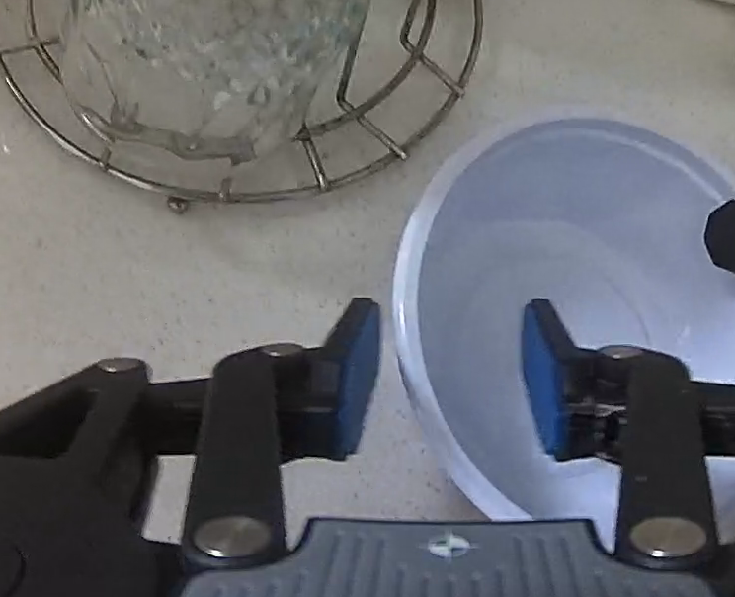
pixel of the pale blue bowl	[632, 277]
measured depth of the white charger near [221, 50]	not visible
